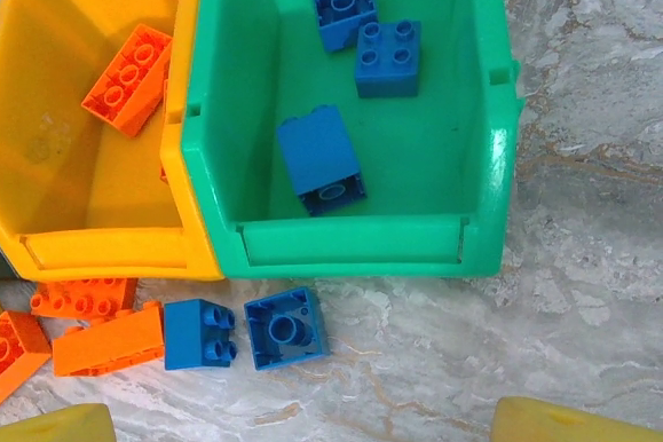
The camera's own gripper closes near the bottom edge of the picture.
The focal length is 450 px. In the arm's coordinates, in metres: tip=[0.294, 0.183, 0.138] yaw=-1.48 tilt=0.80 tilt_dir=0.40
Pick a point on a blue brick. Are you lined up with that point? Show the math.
Blue brick: pixel (389, 47)
Spot straight below the gripper: (383, 407)
Error right in the image ≈ 0.020 m
Error up in the image ≈ 0.173 m
Image right, in the arm's axes = (cos(yaw), sin(yaw)) = (cos(-1.48), sin(-1.48)) = (0.091, -0.996)
Image up, in the arm's axes = (-sin(yaw), cos(yaw)) = (0.996, 0.091)
Move = error right · image right + error up · image up = 0.020 · (0.091, -0.996) + 0.173 · (0.996, 0.091) = (0.174, -0.004) m
New position = tip + move = (0.294, 0.183) + (0.174, -0.004) = (0.468, 0.179) m
Distance to move = √(0.174² + (-0.004)²) = 0.174 m
Lined up (within 0.02 m)? 0.174 ≥ 0.02, so no
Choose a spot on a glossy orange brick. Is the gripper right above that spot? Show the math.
Glossy orange brick: pixel (127, 93)
Spot straight below the gripper: (383, 407)
Error right in the image ≈ -0.138 m
Error up in the image ≈ 0.182 m
Image right, in the arm's axes = (cos(yaw), sin(yaw)) = (cos(-1.48), sin(-1.48)) = (0.091, -0.996)
Image up, in the arm's axes = (-sin(yaw), cos(yaw)) = (0.996, 0.091)
Move = error right · image right + error up · image up = -0.138 · (0.091, -0.996) + 0.182 · (0.996, 0.091) = (0.169, 0.154) m
New position = tip + move = (0.294, 0.183) + (0.169, 0.154) = (0.463, 0.337) m
Distance to move = √(0.169² + 0.154²) = 0.229 m
Lined up (within 0.02 m)? 0.229 ≥ 0.02, so no
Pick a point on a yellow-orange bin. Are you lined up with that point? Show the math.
Yellow-orange bin: pixel (71, 198)
Spot straight below the gripper: (383, 407)
Error right in the image ≈ -0.173 m
Error up in the image ≈ 0.119 m
Image right, in the arm's axes = (cos(yaw), sin(yaw)) = (cos(-1.48), sin(-1.48)) = (0.091, -0.996)
Image up, in the arm's axes = (-sin(yaw), cos(yaw)) = (0.996, 0.091)
Move = error right · image right + error up · image up = -0.173 · (0.091, -0.996) + 0.119 · (0.996, 0.091) = (0.103, 0.183) m
New position = tip + move = (0.294, 0.183) + (0.103, 0.183) = (0.397, 0.366) m
Distance to move = √(0.103² + 0.183²) = 0.210 m
Lined up (within 0.02 m)? 0.210 ≥ 0.02, so no
